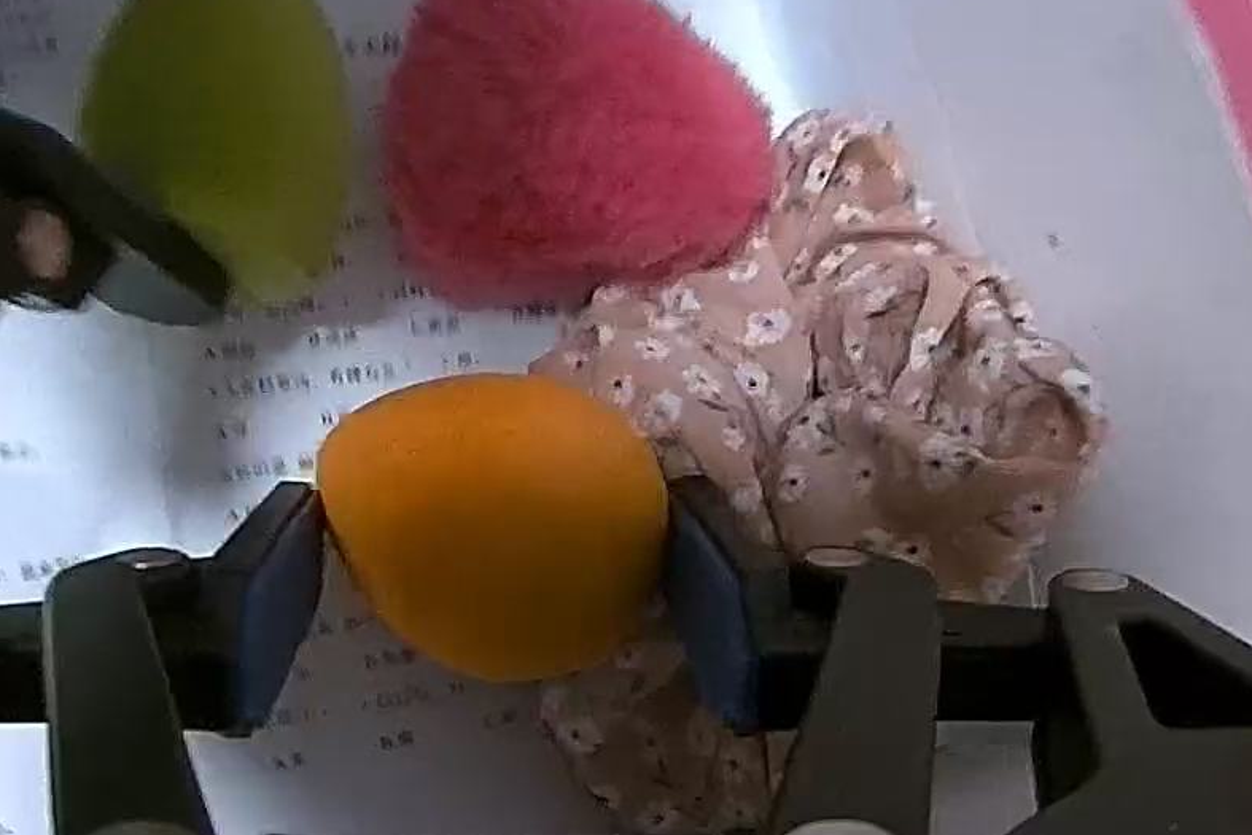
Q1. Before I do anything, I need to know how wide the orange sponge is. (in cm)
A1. 3.9 centimeters

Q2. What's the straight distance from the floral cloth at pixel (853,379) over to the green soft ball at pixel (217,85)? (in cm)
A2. 9.9 centimeters

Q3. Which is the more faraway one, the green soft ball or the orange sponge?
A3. the green soft ball

